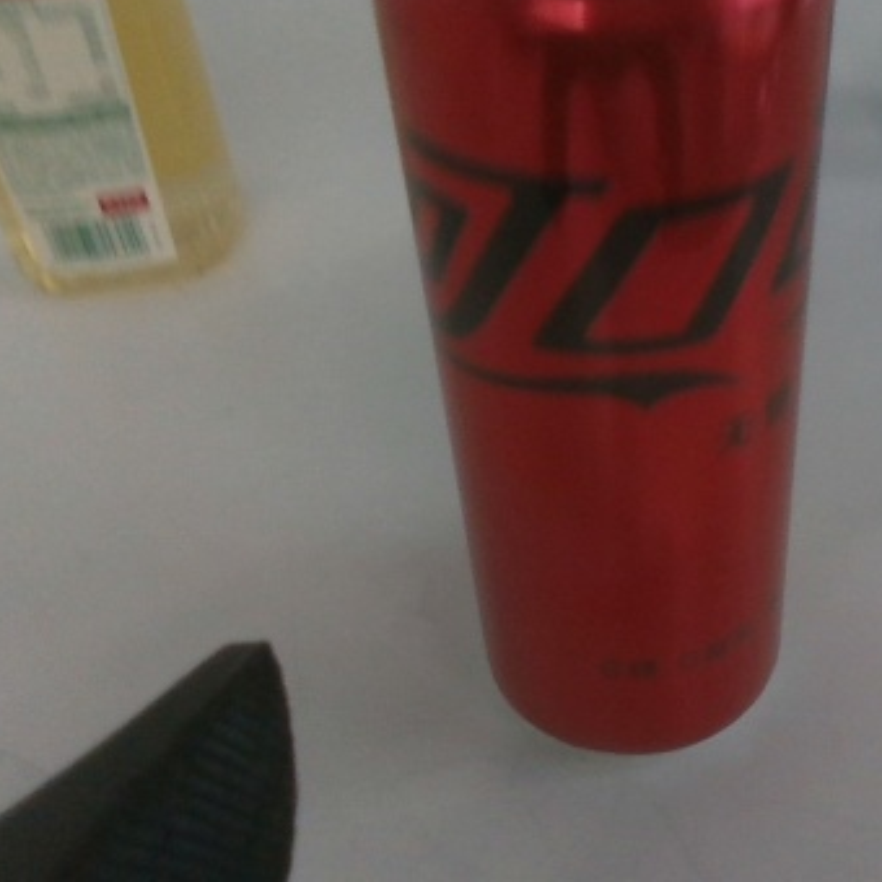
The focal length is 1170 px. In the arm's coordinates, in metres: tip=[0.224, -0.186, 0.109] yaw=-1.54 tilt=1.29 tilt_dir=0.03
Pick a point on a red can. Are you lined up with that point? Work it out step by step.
Red can: at (603, 338)
Spot straight below the gripper: below the image
Gap right in the image ≈ -0.005 m
Gap up in the image ≈ 0.045 m
Image right, in the arm's axes = (cos(yaw), sin(yaw)) = (cos(-1.54), sin(-1.54)) = (0.031, -1.000)
Image up, in the arm's axes = (-sin(yaw), cos(yaw)) = (1.000, 0.031)
Move = gap right * image right + gap up * image up = -0.005 * (0.031, -1.000) + 0.045 * (1.000, 0.031) = (0.045, 0.006) m
Goal = tip + move = (0.224, -0.186) + (0.045, 0.006) = (0.269, -0.180) m
Distance to move = sqrt(0.045^2 + 0.006^2) = 0.045 m
Lined up (within 0.02 m)? 0.045 >= 0.02, so no
